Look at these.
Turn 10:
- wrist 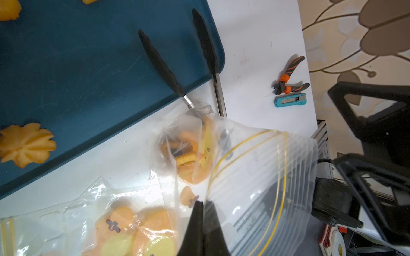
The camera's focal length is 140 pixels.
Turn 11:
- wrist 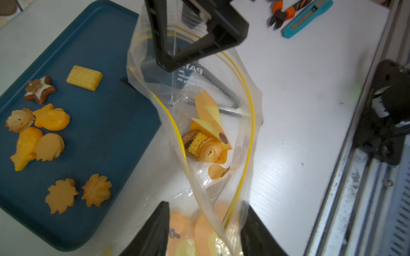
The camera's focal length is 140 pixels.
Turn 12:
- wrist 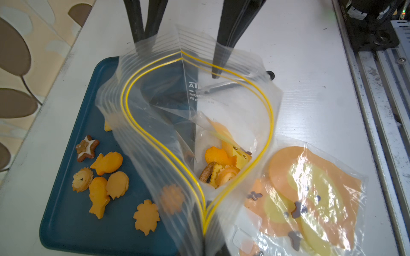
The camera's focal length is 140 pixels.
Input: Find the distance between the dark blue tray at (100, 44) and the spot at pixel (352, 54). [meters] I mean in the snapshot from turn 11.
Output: about 0.518 m
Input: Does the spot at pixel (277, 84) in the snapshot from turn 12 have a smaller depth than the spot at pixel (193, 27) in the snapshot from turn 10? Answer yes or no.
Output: no
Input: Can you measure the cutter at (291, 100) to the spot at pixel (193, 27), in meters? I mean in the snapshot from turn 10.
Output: about 0.317 m
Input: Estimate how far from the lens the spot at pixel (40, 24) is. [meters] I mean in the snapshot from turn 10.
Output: about 0.151 m
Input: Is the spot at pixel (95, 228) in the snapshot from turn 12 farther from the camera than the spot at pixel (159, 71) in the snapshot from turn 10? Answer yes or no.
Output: yes
